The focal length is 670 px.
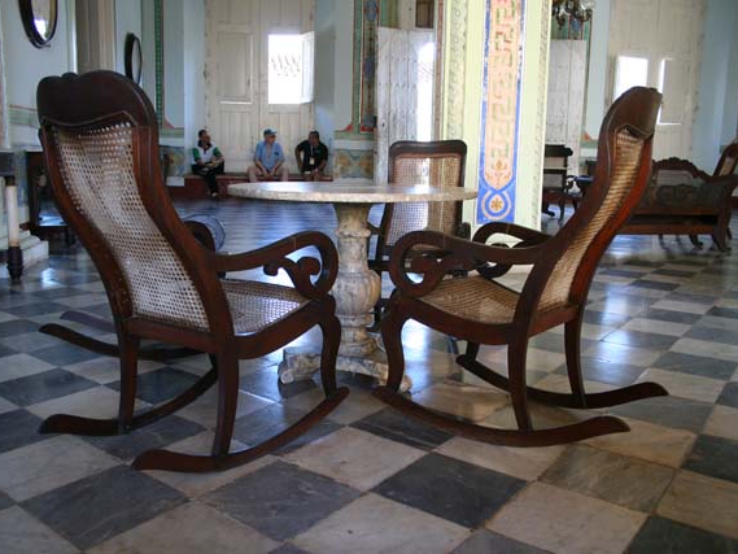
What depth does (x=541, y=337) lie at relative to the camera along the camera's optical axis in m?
3.22

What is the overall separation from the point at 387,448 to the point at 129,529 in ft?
2.42

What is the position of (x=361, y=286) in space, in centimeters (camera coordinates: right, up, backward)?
(-3, -3, -253)

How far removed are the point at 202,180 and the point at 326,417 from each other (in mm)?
9783

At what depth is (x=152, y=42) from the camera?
1082 centimetres

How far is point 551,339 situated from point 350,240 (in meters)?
1.22

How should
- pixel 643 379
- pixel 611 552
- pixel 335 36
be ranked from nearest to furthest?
pixel 611 552 → pixel 643 379 → pixel 335 36

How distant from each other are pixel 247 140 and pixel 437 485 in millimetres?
10959

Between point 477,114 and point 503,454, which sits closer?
point 503,454

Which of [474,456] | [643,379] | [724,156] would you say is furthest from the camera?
[724,156]

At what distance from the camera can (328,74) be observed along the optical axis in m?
11.6

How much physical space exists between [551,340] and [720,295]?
1.81 meters

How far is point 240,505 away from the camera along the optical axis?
158 cm

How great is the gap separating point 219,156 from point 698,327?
354 inches

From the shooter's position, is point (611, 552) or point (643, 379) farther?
point (643, 379)

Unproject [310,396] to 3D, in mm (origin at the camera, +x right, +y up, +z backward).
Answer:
(-202, -413, -2326)

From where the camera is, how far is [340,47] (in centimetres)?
1094

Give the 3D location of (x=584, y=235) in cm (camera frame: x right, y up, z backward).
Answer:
(61, 12, -192)

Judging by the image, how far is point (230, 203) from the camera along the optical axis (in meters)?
10.5

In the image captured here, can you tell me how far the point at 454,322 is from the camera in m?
2.02

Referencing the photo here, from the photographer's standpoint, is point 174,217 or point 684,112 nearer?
point 174,217

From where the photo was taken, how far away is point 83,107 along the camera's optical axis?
1583 mm

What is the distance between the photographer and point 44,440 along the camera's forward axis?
1.90m
